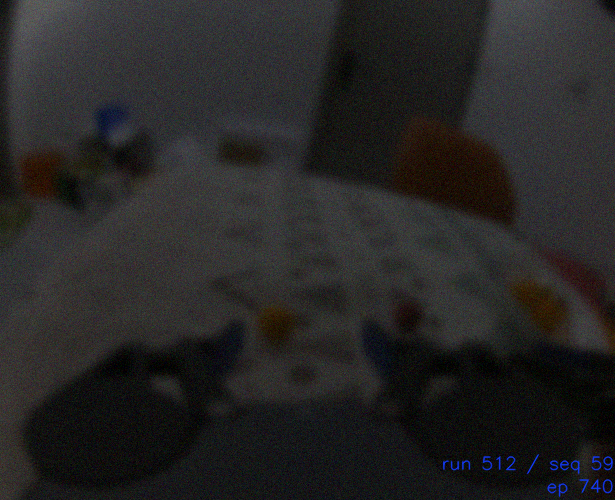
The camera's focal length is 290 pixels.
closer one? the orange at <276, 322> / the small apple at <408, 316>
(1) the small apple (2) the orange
(2) the orange
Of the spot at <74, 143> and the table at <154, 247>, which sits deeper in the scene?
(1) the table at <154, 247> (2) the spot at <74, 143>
(2) the spot at <74, 143>
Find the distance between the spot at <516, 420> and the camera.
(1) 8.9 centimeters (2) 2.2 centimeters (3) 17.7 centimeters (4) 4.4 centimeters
(4) 4.4 centimeters
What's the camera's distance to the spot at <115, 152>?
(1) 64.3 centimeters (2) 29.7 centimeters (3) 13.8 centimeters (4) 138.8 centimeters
(4) 138.8 centimeters
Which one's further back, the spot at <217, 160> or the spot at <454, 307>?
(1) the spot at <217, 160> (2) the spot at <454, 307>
(1) the spot at <217, 160>
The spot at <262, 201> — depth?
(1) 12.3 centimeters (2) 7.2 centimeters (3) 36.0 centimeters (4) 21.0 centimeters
(3) 36.0 centimeters
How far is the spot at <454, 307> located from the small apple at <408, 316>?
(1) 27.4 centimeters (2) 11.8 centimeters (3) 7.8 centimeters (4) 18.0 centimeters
(3) 7.8 centimeters
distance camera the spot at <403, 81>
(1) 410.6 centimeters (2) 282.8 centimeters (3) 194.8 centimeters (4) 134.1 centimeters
(4) 134.1 centimeters
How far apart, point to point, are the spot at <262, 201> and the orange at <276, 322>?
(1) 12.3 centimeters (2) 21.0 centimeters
(2) 21.0 centimeters
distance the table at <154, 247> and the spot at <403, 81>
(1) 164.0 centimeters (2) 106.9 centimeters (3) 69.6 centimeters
(1) 164.0 centimeters
